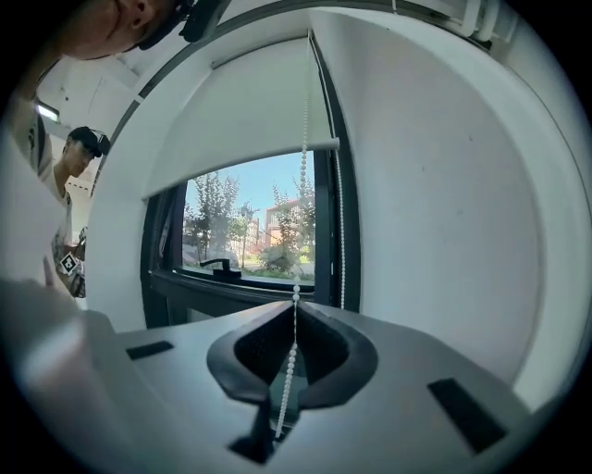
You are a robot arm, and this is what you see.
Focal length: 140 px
distance camera to pixel x=212, y=309 ... 32.4 centimetres.
deeper of pixel x=275, y=360 and pixel x=231, y=293 ... Pixel x=231, y=293.
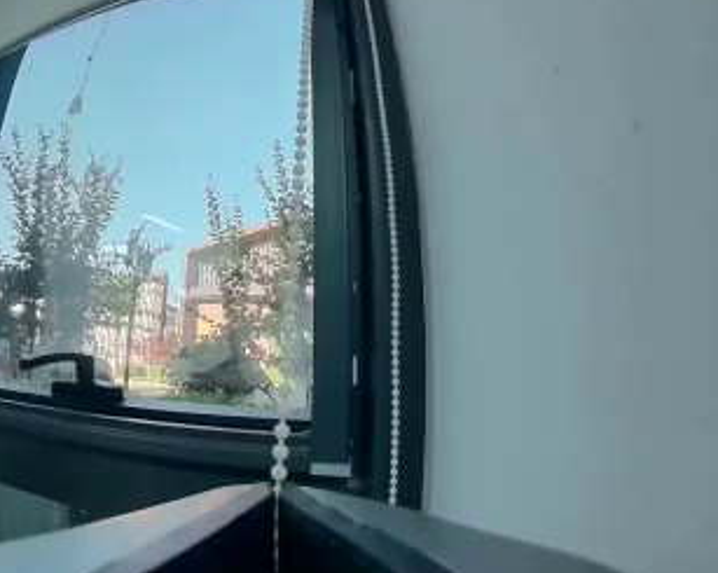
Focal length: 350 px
distance camera to pixel x=54, y=52 ... 46.2 centimetres.
deeper of pixel x=412, y=412 and pixel x=12, y=176 ... Pixel x=12, y=176.
